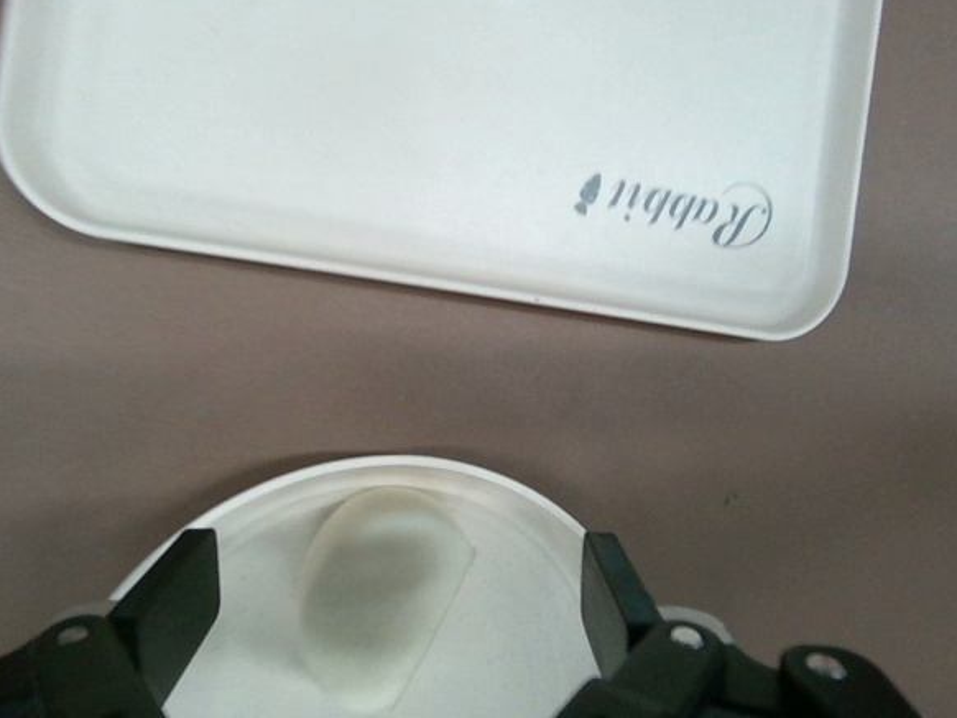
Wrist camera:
which way to nudge the arm for the tray at 607,122, left or right right
My camera shows the tray at 607,122; should I move up or down in this frame to point straight at it? up
Ignoring left-right and up-down, how far ahead of the fingers along the gripper's pointing direction is the tray at 607,122 (millimeters)? 87
